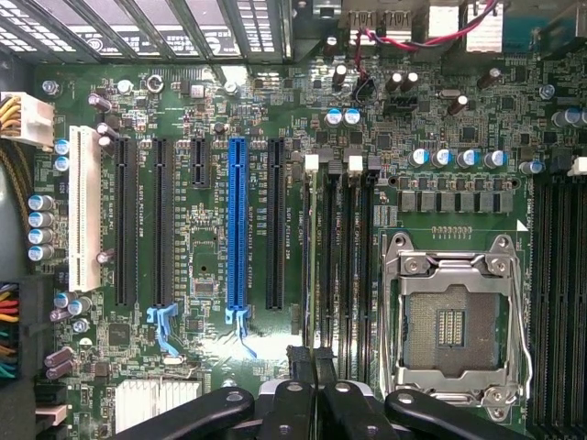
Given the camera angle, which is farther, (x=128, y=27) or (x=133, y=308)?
(x=133, y=308)

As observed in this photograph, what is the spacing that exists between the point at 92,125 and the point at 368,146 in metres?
0.153

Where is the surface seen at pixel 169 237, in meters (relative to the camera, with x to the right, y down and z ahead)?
(-0.068, 0.007, 0.198)

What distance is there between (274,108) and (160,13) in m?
0.070

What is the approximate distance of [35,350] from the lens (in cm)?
18.5

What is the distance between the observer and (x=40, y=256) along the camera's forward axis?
19.2 centimetres

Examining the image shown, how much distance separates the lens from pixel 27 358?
0.180m

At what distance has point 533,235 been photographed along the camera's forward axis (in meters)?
0.196

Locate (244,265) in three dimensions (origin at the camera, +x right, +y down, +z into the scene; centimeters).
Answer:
(-2.6, 2.2, 19.4)

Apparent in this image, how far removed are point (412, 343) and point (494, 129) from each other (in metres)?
0.125

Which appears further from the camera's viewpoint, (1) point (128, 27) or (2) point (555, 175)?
(2) point (555, 175)

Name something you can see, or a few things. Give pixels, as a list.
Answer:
- ram (313, 257)

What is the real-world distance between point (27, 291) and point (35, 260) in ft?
0.059

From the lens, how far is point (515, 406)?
197mm

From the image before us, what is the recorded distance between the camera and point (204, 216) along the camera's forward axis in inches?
7.83

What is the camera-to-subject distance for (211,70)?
197 mm

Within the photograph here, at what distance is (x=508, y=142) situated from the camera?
19.6 cm
